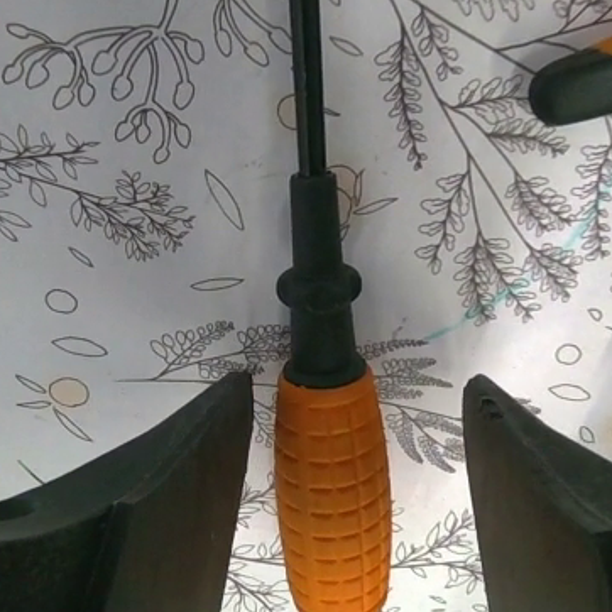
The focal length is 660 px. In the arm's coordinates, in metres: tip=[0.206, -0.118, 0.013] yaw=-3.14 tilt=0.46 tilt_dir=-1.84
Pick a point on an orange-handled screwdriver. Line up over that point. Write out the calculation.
Orange-handled screwdriver: pixel (335, 513)
Where the gripper would land: (353, 388)
Error right in the picture ≈ -0.006 m
Error up in the picture ≈ -0.019 m
Picture right, in the arm's axes = (cos(yaw), sin(yaw)) = (cos(-3.14), sin(-3.14)) = (-1.000, -0.002)
Picture up, in the arm's axes = (-sin(yaw), cos(yaw)) = (0.002, -1.000)
Move = error right × picture right + error up × picture up = -0.006 × (-1.000, -0.002) + (-0.019) × (0.002, -1.000) = (0.006, 0.019) m
New position = tip + move = (0.206, -0.118) + (0.006, 0.019) = (0.212, -0.099) m
Length of the move = √(0.006² + 0.019²) = 0.01992 m
Lined up before moving (within 0.02 m)? 0.01992 < 0.02, so yes
